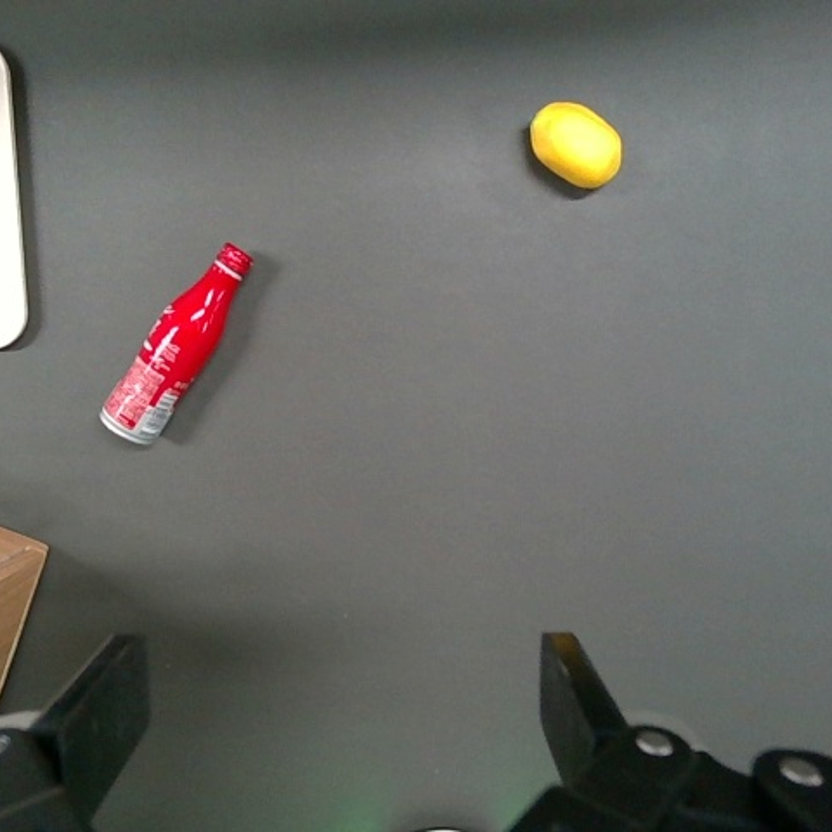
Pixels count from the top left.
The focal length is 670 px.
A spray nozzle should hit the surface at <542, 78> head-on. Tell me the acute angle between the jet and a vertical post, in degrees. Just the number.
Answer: 0
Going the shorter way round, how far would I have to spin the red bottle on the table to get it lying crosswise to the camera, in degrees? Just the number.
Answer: 55
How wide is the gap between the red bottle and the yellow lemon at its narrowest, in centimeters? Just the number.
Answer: 24.8
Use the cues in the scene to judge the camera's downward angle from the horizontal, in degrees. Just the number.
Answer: 82
